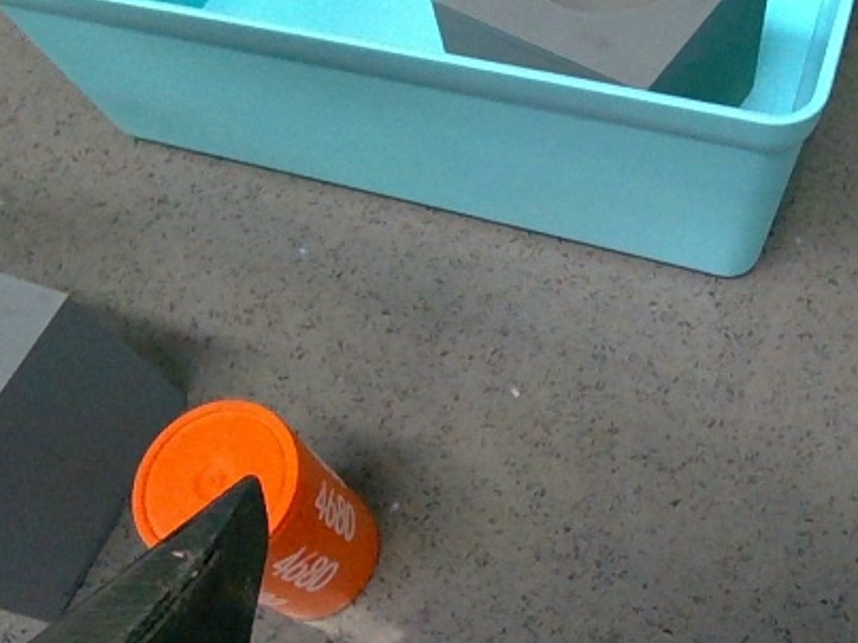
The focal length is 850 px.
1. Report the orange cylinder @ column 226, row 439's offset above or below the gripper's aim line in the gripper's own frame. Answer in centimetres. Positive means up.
-7.3
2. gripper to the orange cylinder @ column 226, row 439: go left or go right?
left
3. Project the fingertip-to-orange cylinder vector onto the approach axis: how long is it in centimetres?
10.2
